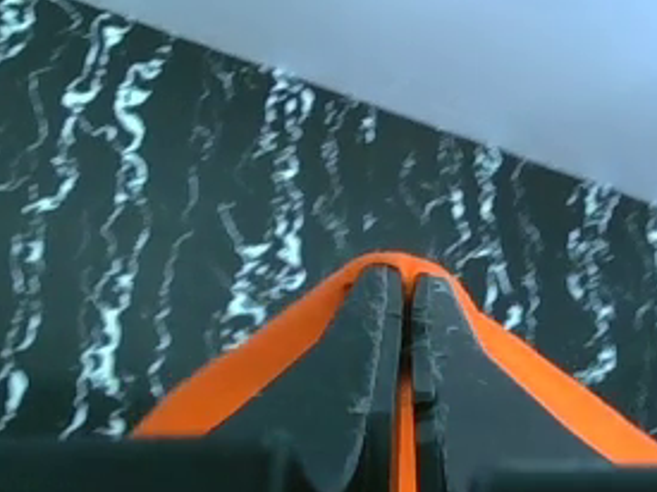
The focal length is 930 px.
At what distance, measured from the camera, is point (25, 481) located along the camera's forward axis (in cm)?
3.6

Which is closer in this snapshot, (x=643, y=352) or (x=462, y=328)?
(x=462, y=328)

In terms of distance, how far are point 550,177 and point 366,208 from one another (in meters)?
0.233

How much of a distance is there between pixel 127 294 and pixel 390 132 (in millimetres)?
308

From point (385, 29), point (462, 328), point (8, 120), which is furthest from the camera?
point (385, 29)

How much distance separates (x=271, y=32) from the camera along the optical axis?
81.3 centimetres

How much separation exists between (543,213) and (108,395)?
46.7 cm

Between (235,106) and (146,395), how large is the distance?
271mm

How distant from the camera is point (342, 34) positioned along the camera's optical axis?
808 millimetres

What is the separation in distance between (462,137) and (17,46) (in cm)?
41.6

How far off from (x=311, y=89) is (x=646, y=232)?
0.397 m

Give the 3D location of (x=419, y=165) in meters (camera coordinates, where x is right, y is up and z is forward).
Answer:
(0.087, 0.076, 0.878)

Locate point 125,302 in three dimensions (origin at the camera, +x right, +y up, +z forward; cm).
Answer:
(-14.5, -3.9, 69.7)

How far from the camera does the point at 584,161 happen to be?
0.946 meters

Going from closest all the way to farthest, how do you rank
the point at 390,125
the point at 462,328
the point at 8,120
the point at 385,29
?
the point at 462,328 < the point at 8,120 < the point at 385,29 < the point at 390,125

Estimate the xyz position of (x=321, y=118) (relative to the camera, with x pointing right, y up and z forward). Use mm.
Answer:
(-5, 118, 853)

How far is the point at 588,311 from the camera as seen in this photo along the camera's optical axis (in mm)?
889

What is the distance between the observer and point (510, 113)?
0.887 m

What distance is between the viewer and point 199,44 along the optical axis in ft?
2.720

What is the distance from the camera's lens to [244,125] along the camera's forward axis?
0.813m

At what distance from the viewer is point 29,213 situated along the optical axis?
2.282ft

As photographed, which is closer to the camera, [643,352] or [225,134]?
[225,134]
